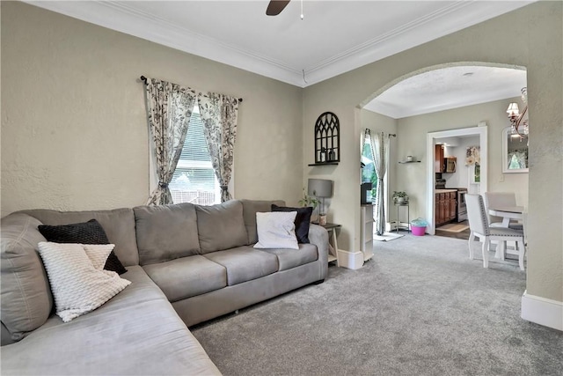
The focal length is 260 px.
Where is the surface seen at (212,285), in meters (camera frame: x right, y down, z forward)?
(-0.61, 0.86, 2.29)

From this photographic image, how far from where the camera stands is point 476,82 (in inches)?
177

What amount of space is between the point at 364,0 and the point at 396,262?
11.3 ft

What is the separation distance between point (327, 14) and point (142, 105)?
221cm

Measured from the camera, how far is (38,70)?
7.66 ft

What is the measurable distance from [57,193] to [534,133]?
4.31 m

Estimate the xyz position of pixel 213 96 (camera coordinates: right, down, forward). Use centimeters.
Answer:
(-87, -117, 334)

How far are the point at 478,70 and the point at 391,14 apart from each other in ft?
7.42

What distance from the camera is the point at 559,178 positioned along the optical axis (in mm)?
2131

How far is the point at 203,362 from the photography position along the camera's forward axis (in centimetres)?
111

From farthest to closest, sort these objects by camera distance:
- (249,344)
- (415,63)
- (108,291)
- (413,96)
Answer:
(413,96) > (415,63) > (249,344) > (108,291)

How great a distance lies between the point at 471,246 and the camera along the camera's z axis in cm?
414

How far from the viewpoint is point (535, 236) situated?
2.25 metres

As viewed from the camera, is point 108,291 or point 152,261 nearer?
point 108,291

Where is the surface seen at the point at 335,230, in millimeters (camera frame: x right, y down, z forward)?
(823, 642, 3959)

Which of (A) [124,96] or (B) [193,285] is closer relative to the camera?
(B) [193,285]

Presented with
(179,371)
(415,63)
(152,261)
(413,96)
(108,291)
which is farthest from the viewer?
(413,96)

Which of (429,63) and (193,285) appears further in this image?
(429,63)

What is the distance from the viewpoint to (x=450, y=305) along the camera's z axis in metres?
2.63

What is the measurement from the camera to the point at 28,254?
140 centimetres

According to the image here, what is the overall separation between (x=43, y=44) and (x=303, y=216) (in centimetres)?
307

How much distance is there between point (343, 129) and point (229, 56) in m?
1.88

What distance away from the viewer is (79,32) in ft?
8.25
